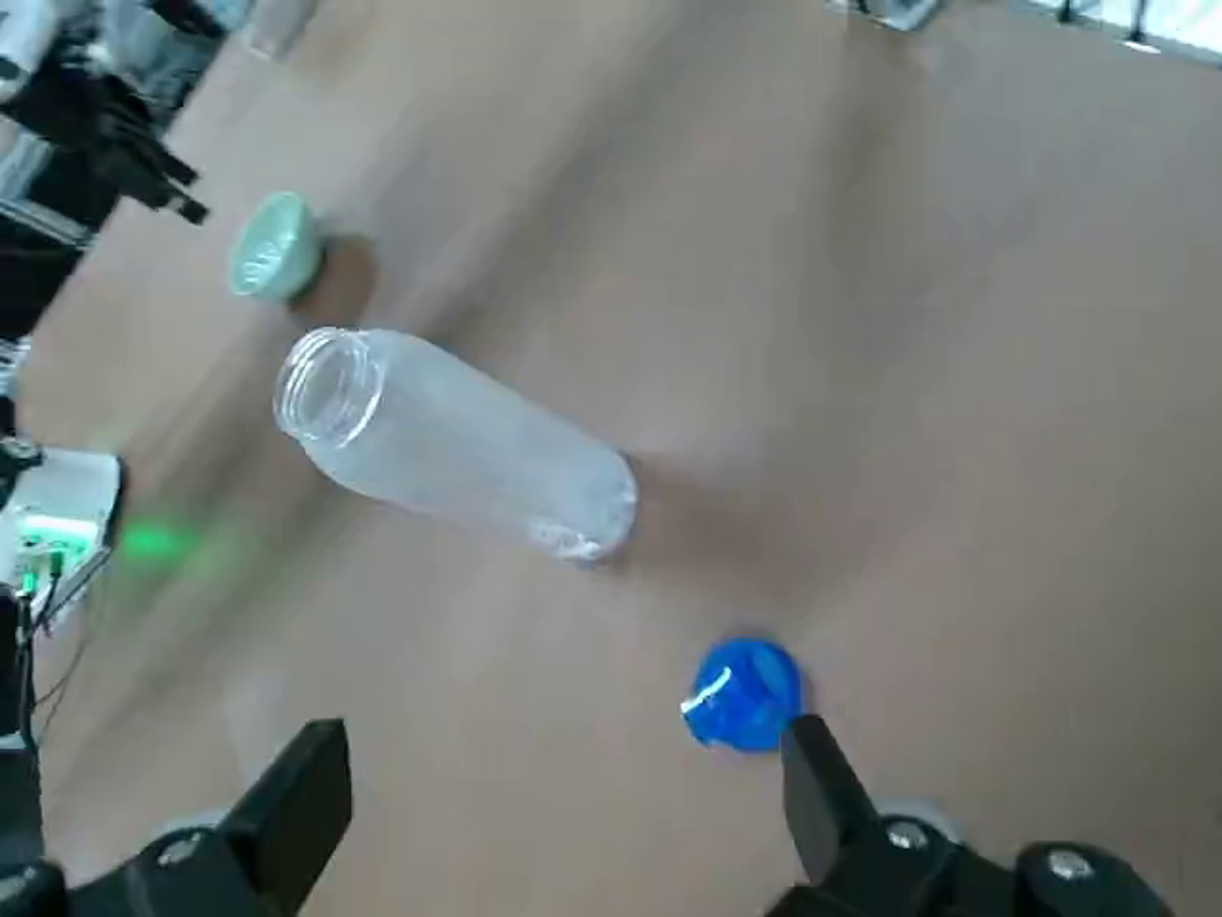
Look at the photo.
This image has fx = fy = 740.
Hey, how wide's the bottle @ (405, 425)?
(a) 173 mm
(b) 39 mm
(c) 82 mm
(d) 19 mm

(c)

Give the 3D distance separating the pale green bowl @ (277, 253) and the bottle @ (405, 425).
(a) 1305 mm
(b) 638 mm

(b)

